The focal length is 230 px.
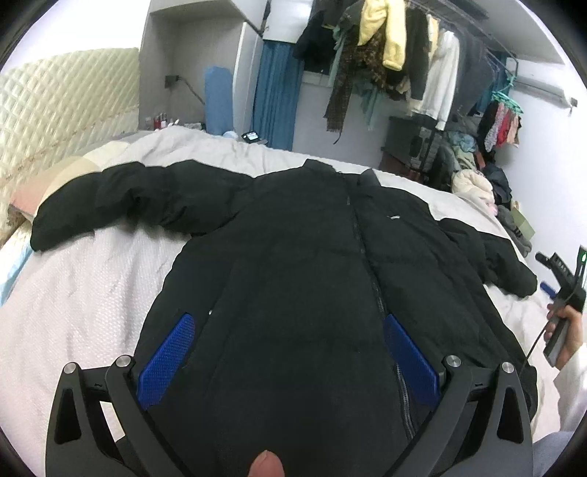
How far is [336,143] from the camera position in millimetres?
2183

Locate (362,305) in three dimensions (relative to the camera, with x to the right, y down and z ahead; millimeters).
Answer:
(91, 72, 263)

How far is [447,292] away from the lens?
0.295 meters

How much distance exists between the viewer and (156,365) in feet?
0.224

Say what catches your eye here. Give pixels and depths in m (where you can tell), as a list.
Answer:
- grey-white bed [73, 301]
- large black puffer jacket [301, 279]: 0.291 m
- quilted cream headboard [62, 110]

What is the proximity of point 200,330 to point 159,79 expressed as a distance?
4.805ft

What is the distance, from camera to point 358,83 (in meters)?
1.371

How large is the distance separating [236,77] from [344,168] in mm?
966

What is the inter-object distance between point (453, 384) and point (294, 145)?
7.982 ft

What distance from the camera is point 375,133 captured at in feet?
6.798

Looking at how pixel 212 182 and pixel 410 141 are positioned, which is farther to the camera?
pixel 410 141

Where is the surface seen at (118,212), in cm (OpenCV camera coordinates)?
(-29.2, -6.0, 30.5)

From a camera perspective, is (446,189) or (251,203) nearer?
(251,203)

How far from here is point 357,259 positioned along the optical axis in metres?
0.336

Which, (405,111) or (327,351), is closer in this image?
(327,351)

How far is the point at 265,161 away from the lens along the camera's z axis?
739 mm

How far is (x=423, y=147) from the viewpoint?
61.16 inches

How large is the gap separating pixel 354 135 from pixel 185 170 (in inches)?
85.68
